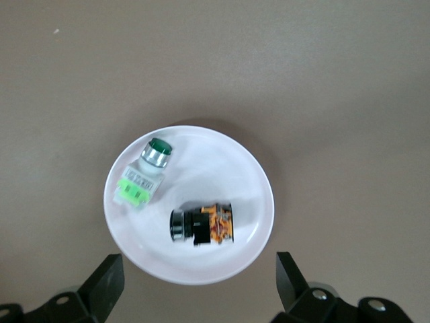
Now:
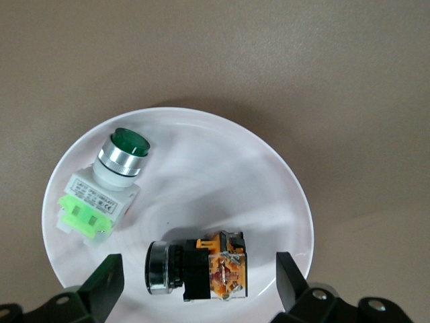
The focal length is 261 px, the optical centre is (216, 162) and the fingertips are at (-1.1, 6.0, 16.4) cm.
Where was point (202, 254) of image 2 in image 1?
[205, 216]
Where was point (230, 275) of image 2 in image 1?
[222, 228]
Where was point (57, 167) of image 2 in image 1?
[116, 162]
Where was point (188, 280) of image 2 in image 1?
[196, 231]
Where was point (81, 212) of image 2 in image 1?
[131, 189]
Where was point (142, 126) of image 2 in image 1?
[166, 136]
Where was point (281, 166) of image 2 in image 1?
[254, 163]
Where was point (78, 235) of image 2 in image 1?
[126, 206]
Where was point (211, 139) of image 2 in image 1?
[211, 144]
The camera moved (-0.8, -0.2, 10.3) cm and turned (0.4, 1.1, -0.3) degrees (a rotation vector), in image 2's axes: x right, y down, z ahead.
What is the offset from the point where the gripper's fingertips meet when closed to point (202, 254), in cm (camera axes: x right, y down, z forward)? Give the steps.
Same point in image 1: (205, 216)
Lens distortion: small
Without the rotation = (205, 216) rotated by (-0.4, -1.1, 0.3) degrees = (200, 218)
Disparity in y = 218 - 254 = -36 px
Pixels from centre = 218 - 162 = 56 px
Depth = (focal length · move down - pixels from centre · move ahead) / disparity = (261 · (-0.2) - 56 · 10.3) / (-36) = (-52.2 - 576.8) / (-36) = -629 / (-36) = 17.5 cm
Right of the camera = (x - centre x) · depth / focal length = (202 - 216) · 17.5 / 261 = -0.9 cm
Down from the camera = (y - centre y) · depth / focal length = (254 - 162) · 17.5 / 261 = 6.2 cm
From the fingertips = (right, down, depth) - fingertips = (-0.9, 6.2, 17.5) - (-1.1, 6.0, 16.4) = (0.2, 0.2, 1.1) cm
Between the fingers? maybe
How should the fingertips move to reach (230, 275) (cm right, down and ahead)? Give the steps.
Same point in image 1: (222, 228)
Lens distortion: small
Without the rotation = (222, 228) rotated by (-0.4, -1.1, 0.3) degrees = (217, 230)
Disparity in y = 230 - 275 = -45 px
Pixels from centre = 230 - 162 = 68 px
Depth = (focal length · move down - pixels from centre · move ahead) / disparity = (261 · (-0.2) - 68 · 10.3) / (-45) = (-52.2 - 700.4) / (-45) = -752.6 / (-45) = 16.7 cm
Right of the camera = (x - centre x) · depth / focal length = (230 - 216) · 16.7 / 261 = 0.9 cm
Down from the camera = (y - centre y) · depth / focal length = (275 - 162) · 16.7 / 261 = 7.2 cm
From the fingertips = (right, down, depth) - fingertips = (0.9, 7.2, 16.7) - (-1.1, 6.0, 16.4) = (2.0, 1.2, 0.3) cm
Between the fingers? maybe
